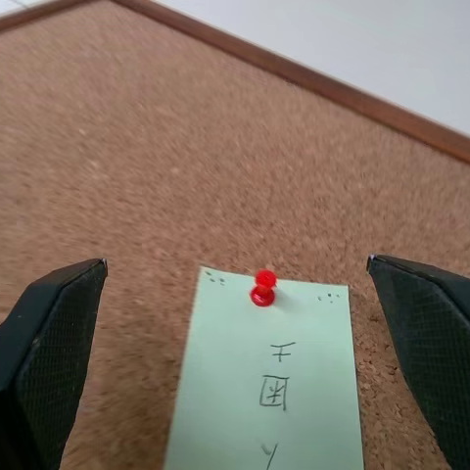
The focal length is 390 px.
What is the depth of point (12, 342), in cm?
6.1
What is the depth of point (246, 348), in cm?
11.7
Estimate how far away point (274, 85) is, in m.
0.21
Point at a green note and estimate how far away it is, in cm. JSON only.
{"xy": [269, 392], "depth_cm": 10.9}
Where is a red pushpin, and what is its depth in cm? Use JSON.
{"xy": [263, 288], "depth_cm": 11.8}
